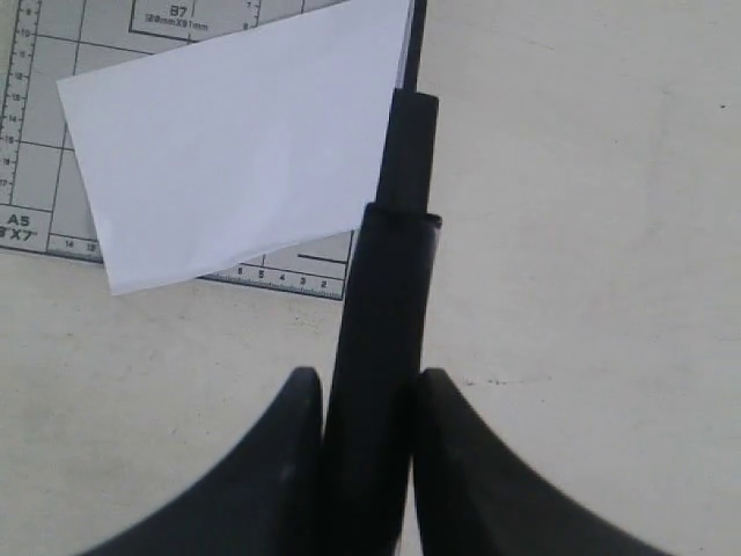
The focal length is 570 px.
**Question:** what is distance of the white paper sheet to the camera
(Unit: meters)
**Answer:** 0.274 meters

